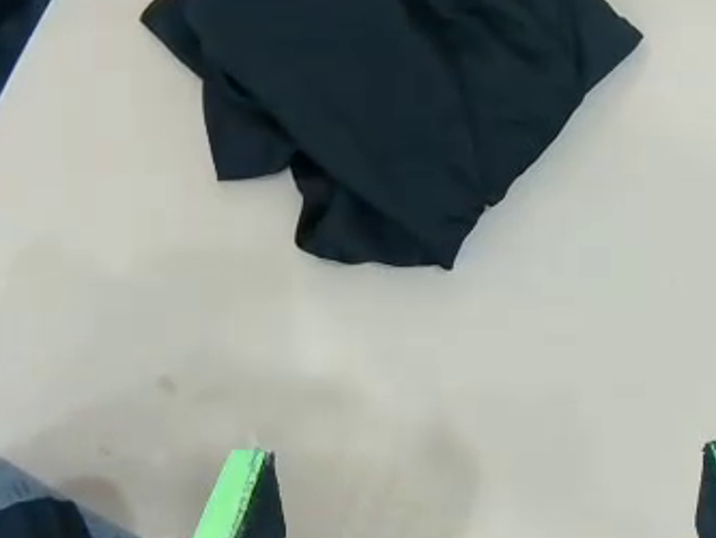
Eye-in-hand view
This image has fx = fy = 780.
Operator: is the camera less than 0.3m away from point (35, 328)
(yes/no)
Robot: No
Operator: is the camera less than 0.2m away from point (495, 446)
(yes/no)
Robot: No
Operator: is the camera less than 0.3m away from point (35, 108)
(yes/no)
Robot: No
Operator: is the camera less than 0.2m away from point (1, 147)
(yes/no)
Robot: No
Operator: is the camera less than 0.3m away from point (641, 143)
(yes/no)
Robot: No
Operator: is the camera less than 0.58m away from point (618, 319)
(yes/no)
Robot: Yes
